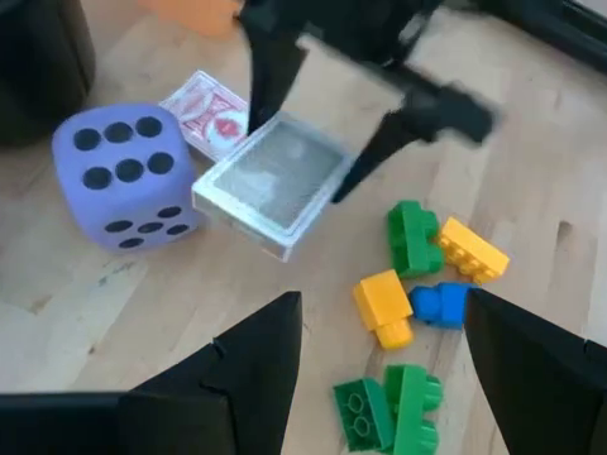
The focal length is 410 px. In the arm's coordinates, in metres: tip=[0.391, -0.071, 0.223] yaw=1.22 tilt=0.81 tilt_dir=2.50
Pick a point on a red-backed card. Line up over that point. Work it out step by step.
Red-backed card: pixel (209, 108)
Going straight down, the gripper lands at: (273, 374)
Offset right in the picture ~ -0.074 m
Offset up in the picture ~ 0.218 m
Picture right, in the arm's axes = (cos(yaw), sin(yaw)) = (cos(1.22), sin(1.22)) = (0.344, 0.939)
Picture up, in the arm's axes = (-sin(yaw), cos(yaw)) = (-0.939, 0.344)
Move = offset right * picture right + offset up * picture up = -0.074 * (0.344, 0.939) + 0.218 * (-0.939, 0.344) = (-0.230, 0.006) m
Goal = tip + move = (0.391, -0.071) + (-0.230, 0.006) = (0.161, -0.065) m
Length of the move = sqrt((-0.230)**2 + 0.006**2) = 0.230 m
Already lined up (within 0.02 m)? 0.230 >= 0.02, so no
